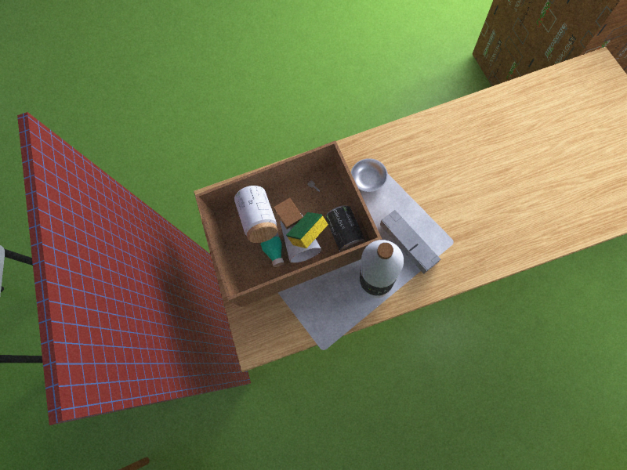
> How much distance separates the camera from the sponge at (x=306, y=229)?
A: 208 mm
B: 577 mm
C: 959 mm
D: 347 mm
C
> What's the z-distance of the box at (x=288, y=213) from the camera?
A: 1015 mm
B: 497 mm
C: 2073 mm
A
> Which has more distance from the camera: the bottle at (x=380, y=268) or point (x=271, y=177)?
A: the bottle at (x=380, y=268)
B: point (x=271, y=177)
B
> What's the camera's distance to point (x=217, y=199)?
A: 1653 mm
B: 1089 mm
B
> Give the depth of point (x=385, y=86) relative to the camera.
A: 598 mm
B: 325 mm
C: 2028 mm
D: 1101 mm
C
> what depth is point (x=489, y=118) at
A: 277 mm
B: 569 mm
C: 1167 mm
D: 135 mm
C
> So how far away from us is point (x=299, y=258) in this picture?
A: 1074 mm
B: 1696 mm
A
